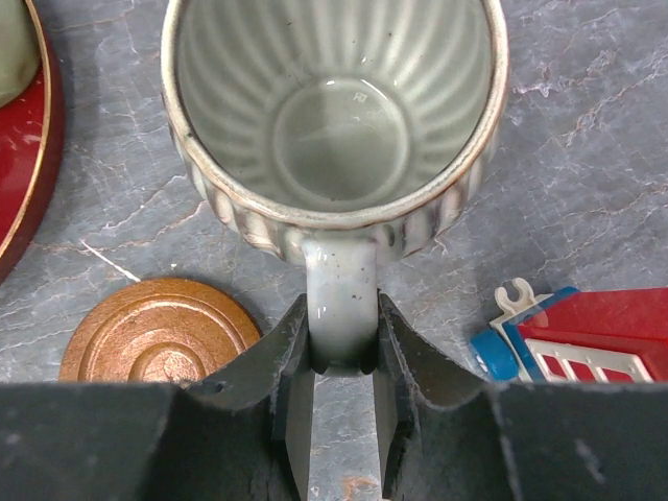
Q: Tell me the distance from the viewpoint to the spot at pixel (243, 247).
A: 25.4 cm.
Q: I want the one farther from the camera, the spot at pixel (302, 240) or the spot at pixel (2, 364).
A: The spot at pixel (2, 364).
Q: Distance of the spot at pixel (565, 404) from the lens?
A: 3.2 cm.
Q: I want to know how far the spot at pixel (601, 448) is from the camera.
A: 3.0 cm.
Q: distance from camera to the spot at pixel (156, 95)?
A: 26.8 cm.
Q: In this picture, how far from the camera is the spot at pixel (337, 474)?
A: 23.8 cm.
